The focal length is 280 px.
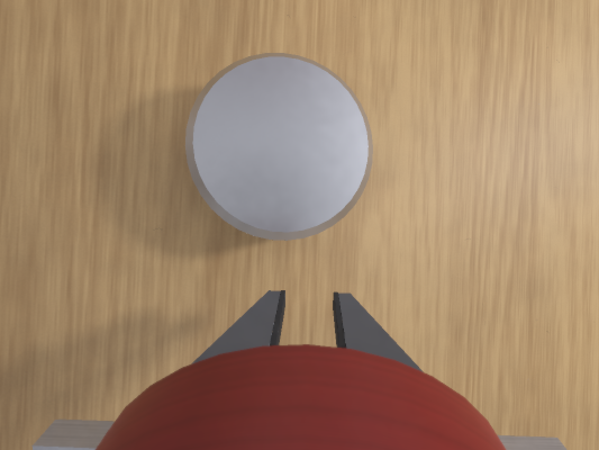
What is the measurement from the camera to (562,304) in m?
0.188

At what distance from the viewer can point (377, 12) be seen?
0.531 ft

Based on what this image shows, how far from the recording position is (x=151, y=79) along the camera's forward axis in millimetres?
147

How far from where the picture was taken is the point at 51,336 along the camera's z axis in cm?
14.7

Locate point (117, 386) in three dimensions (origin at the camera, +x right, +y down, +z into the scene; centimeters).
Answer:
(-9.3, 8.2, 15.2)

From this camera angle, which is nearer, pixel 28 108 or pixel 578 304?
pixel 28 108

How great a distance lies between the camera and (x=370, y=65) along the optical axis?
0.163 meters

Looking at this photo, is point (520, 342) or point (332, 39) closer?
point (332, 39)

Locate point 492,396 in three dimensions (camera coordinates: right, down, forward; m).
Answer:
(0.125, 0.110, 0.183)

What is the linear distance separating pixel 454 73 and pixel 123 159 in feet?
0.652

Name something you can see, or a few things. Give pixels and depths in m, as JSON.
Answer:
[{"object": "can", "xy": [279, 146], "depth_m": 0.123}]

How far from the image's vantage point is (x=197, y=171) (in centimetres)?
12.0

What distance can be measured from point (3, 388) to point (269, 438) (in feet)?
0.617

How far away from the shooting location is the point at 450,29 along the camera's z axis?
6.63 inches

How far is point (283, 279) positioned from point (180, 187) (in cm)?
7.5

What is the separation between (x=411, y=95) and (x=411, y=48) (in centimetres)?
2.8

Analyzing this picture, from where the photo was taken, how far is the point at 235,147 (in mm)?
121
